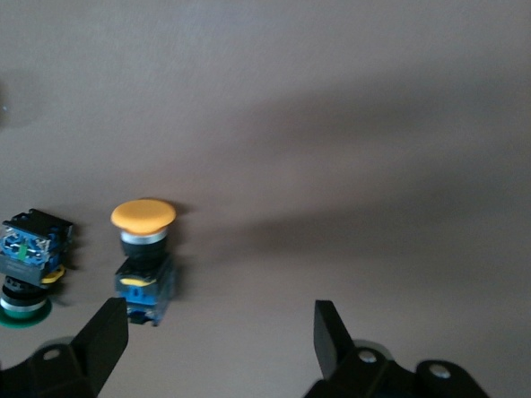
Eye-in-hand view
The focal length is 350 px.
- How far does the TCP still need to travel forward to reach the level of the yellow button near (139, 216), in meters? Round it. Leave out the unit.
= 0.05
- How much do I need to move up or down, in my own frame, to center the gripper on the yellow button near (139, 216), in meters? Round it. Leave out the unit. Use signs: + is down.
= -0.03
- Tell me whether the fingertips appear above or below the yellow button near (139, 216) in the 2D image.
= below
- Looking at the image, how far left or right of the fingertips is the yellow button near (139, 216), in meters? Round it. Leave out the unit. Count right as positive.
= -0.05
